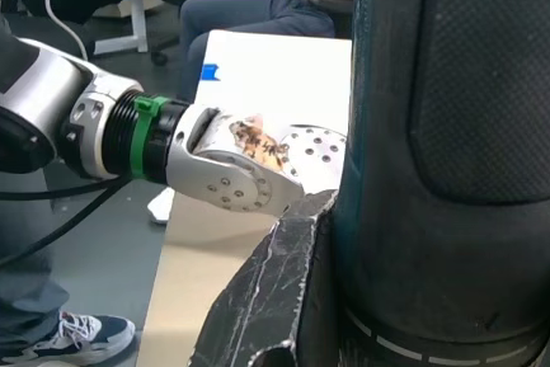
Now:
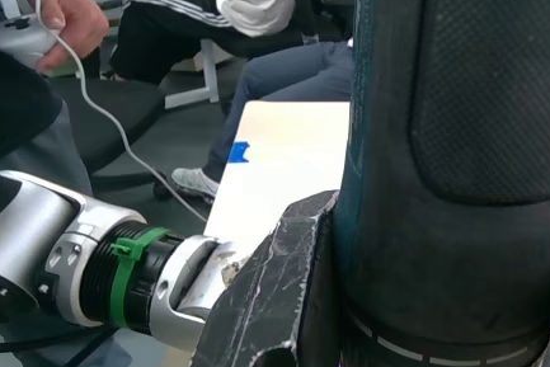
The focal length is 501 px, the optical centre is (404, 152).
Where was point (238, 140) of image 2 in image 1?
[207, 62]
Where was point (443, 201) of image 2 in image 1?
on the gripper
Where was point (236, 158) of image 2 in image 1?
[208, 76]
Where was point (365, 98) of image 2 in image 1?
on the gripper
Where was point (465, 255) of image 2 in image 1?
on the gripper
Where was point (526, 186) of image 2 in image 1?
on the gripper
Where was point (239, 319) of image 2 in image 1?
on the gripper
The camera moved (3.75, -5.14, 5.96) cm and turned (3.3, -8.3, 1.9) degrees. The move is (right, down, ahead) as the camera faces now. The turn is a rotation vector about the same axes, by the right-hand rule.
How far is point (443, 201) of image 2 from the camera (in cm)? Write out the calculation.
In image 1: it moves with the camera, so can't triangulate
Estimated depth ~ 6.2 cm
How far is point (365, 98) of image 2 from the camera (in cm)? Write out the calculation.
In image 1: it moves with the camera, so can't triangulate
Estimated depth ~ 6.3 cm
